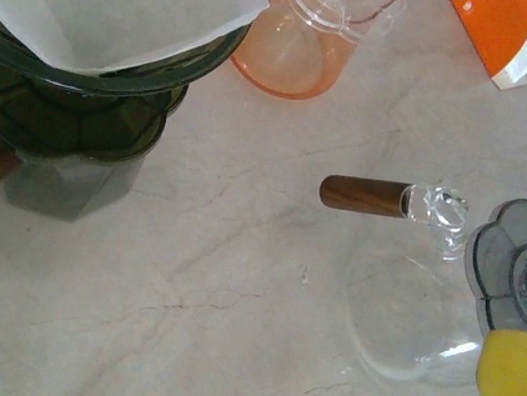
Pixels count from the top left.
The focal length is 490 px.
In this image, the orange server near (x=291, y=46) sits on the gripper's right.
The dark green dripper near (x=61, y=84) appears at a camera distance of 5 inches.
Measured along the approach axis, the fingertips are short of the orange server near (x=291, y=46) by 13 inches.
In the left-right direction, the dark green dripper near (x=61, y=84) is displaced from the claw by 2 inches left.
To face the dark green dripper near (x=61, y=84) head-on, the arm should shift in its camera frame up.
